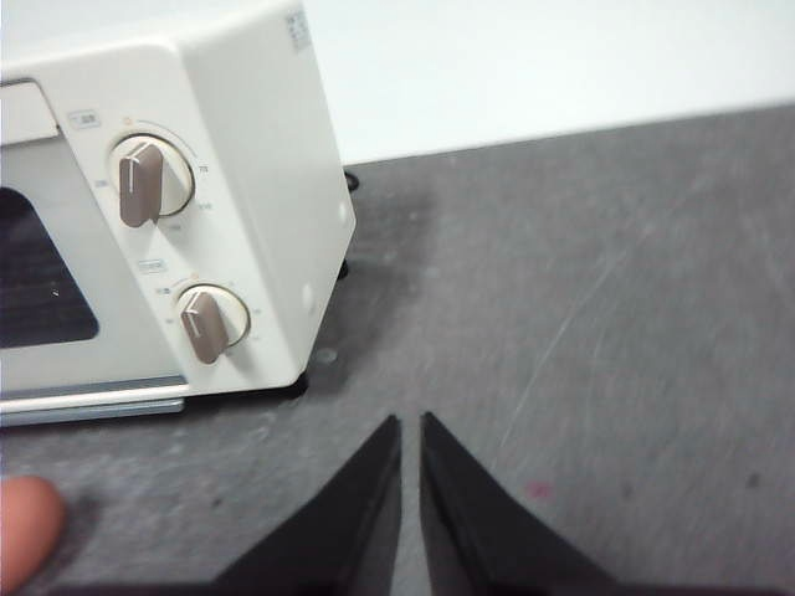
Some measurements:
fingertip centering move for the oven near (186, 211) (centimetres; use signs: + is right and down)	(-10.0, -1.6)
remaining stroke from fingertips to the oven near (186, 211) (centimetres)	14.6
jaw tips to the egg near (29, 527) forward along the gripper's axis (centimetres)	9.5
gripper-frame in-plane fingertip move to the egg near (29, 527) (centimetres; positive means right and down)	(-17.3, 11.8)
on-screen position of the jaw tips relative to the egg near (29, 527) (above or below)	above
